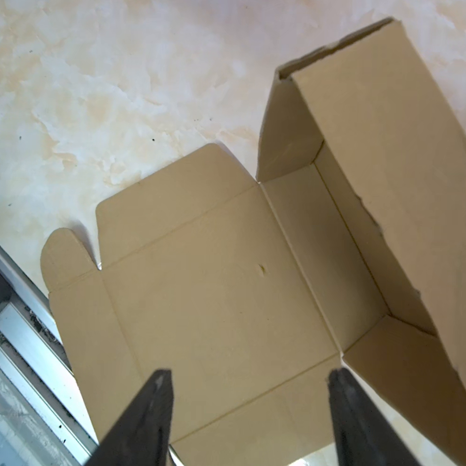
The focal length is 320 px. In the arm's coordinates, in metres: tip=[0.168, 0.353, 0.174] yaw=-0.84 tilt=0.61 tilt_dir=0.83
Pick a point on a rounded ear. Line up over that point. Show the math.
Rounded ear: pixel (68, 261)
Where the gripper would land: (259, 305)
Error right in the image ≈ -0.165 m
Error up in the image ≈ 0.032 m
Image right, in the arm's axes = (cos(yaw), sin(yaw)) = (cos(-0.84), sin(-0.84)) = (0.667, -0.745)
Image up, in the arm's axes = (-sin(yaw), cos(yaw)) = (0.745, 0.667)
Move = error right × image right + error up × image up = -0.165 × (0.667, -0.745) + 0.032 × (0.745, 0.667) = (-0.086, 0.144) m
New position = tip + move = (0.168, 0.353) + (-0.086, 0.144) = (0.082, 0.497) m
Length of the move = √((-0.086)² + 0.144²) = 0.168 m
Lined up before moving (within 0.02 m)? 0.168 ≥ 0.02, so no
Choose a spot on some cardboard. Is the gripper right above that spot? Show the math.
Cardboard: pixel (224, 307)
Where the gripper would land: (259, 305)
Error right in the image ≈ -0.028 m
Error up in the image ≈ -0.002 m
Image right, in the arm's axes = (cos(yaw), sin(yaw)) = (cos(-0.84), sin(-0.84)) = (0.667, -0.745)
Image up, in the arm's axes = (-sin(yaw), cos(yaw)) = (0.745, 0.667)
Move = error right × image right + error up × image up = -0.028 × (0.667, -0.745) + (-0.002) × (0.745, 0.667) = (-0.020, 0.020) m
New position = tip + move = (0.168, 0.353) + (-0.020, 0.020) = (0.148, 0.373) m
Length of the move = √((-0.020)² + 0.020²) = 0.028 m
Lined up (within 0.02 m)? 0.028 ≥ 0.02, so no
